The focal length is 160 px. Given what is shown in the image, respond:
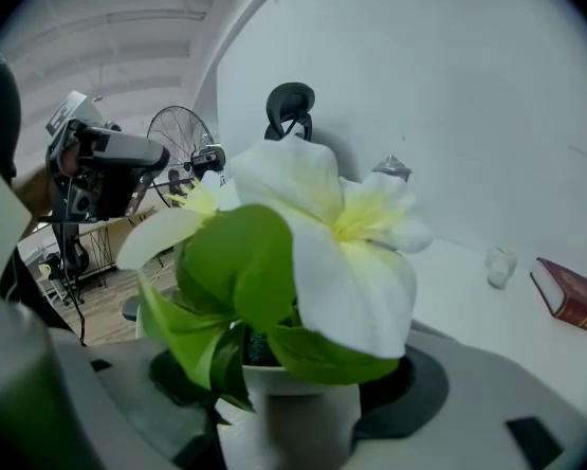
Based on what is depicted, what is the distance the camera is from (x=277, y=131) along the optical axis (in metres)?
0.344

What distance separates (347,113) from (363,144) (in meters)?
0.121

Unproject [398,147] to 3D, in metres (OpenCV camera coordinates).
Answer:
(0.280, -0.237, 0.354)

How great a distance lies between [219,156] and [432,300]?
109.9 cm

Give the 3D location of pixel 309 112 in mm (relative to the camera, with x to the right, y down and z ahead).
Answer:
(60, -481, 540)

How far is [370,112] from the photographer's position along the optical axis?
37.5 centimetres

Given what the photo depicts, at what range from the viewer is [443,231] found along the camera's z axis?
1.027 ft

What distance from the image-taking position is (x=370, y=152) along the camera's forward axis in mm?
420

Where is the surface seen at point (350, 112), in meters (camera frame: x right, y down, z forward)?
(0.179, -0.390, 0.422)

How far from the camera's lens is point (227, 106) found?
1.071 m

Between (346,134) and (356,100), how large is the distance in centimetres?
11.7

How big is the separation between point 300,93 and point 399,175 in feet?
1.069

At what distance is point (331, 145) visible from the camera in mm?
517

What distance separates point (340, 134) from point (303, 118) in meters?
0.136

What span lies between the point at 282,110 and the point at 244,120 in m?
0.749

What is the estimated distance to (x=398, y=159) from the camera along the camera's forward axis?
364 millimetres

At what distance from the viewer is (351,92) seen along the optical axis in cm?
39.1

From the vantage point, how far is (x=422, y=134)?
0.966ft

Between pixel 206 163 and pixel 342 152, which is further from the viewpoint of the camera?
pixel 206 163

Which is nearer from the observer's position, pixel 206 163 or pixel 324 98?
pixel 324 98
